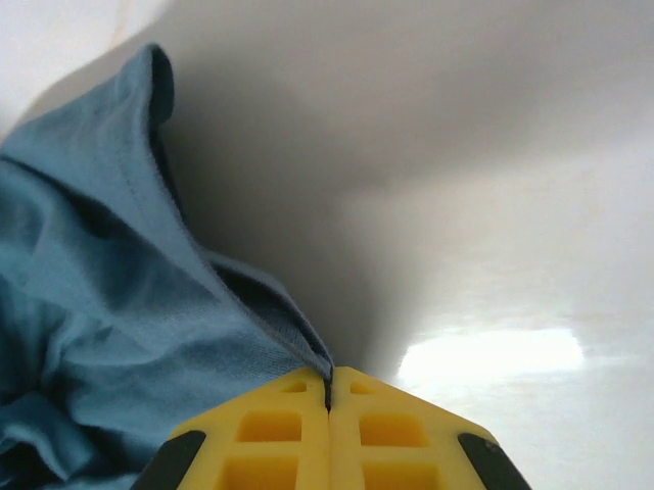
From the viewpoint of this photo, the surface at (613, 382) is 131 millimeters away.
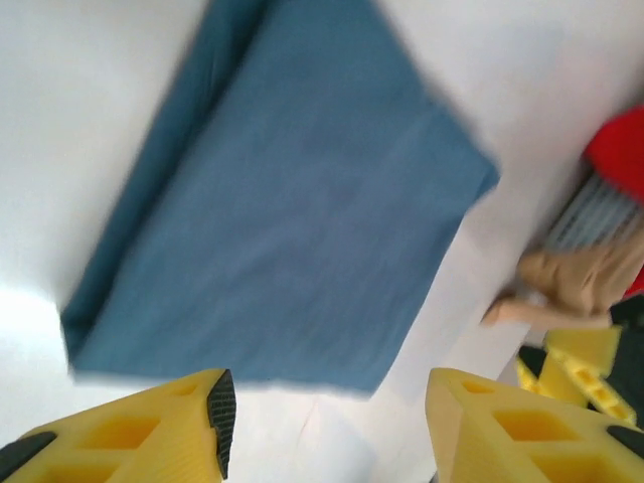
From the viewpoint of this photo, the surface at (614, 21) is 392 millimeters away.
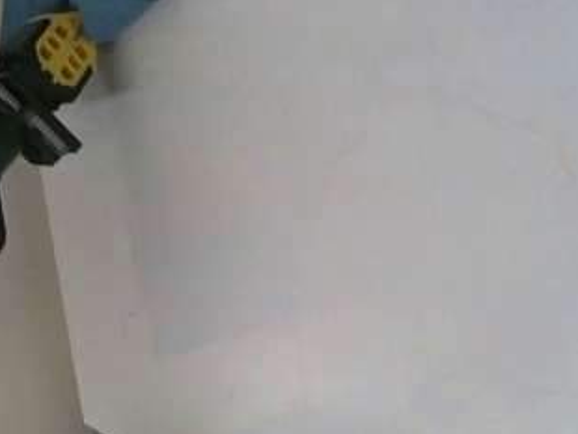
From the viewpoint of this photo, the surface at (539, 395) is 309 millimeters away.
